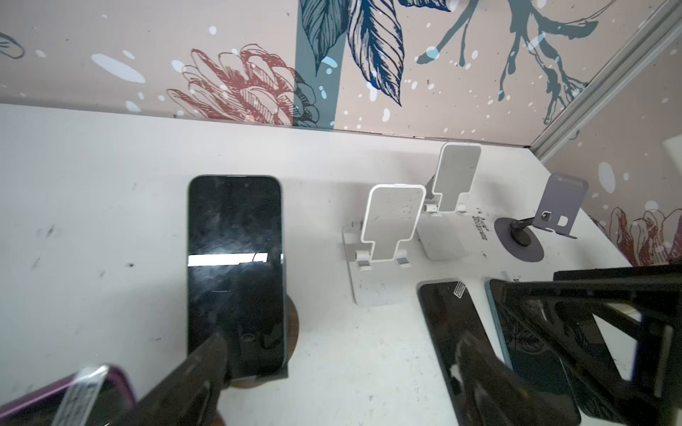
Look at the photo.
To line up with the purple phone at (x=55, y=397), the gripper must shift left.
Along the tool axis, the dark-screened phone at (x=236, y=266) sits beyond the tool tip by nine centimetres.
The gripper-frame vertical offset from the gripper line to the purple phone at (x=55, y=397) comes out to three centimetres down.
To be in line with the dark-screened phone at (x=236, y=266), the fingertips should slide eight centimetres left.
